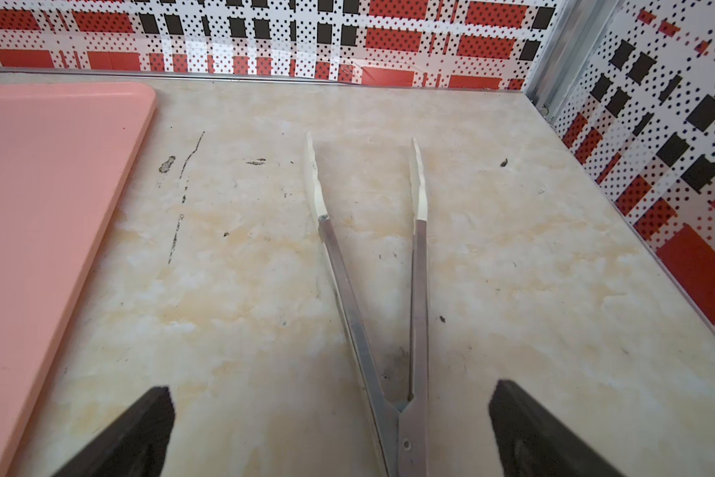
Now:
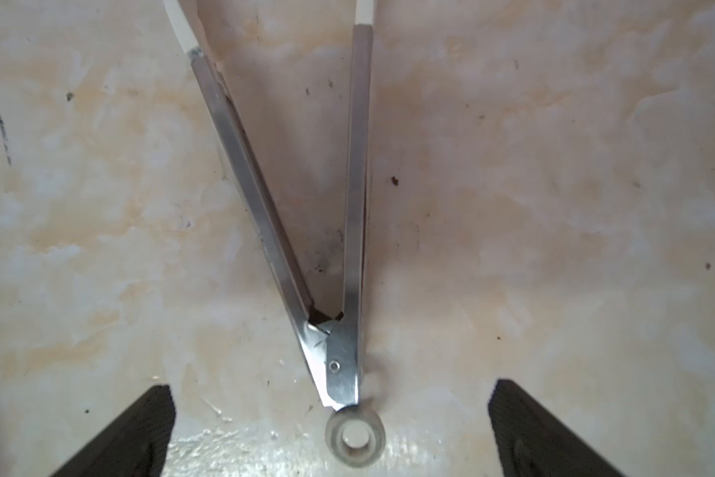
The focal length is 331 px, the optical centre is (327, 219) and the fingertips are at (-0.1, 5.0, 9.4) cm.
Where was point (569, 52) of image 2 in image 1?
[547, 263]
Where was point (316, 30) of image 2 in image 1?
[386, 228]
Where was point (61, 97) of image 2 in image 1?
[220, 233]
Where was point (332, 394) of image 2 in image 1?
out of view
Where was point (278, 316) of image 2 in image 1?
[347, 411]
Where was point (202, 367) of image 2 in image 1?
[269, 454]
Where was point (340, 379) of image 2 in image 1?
[411, 460]
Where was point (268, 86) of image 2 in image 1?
[354, 250]
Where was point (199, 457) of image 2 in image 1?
out of view
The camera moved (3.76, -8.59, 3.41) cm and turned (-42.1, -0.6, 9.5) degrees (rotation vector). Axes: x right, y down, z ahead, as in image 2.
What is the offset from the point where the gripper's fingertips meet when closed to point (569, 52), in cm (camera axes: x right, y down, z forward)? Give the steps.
Same point in image 1: (547, 263)
Lens distortion: small, but non-square pixels can throw off triangulation
Depth ≈ 14.5 cm
Right of the camera ≈ 10.7 cm
Down from the camera ≈ -6.9 cm
From the fingertips = (right, down, depth) - fingertips = (10.7, -6.9, 14.5) - (-0.1, 5.0, 9.4) = (10.8, -11.9, 5.1) cm
If I closed now, would that point be between the fingertips? no
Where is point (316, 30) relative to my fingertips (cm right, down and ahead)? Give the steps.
Same point in image 1: (386, 228)
Lens distortion: small, but non-square pixels can throw off triangulation
Depth ≈ 14.8 cm
Right of the camera ≈ -0.5 cm
Down from the camera ≈ -7.9 cm
From the fingertips = (right, down, depth) - fingertips = (-0.5, -7.9, 14.8) - (-0.1, 5.0, 9.4) = (-0.4, -12.9, 5.4) cm
If I closed now, would that point be between the fingertips? no
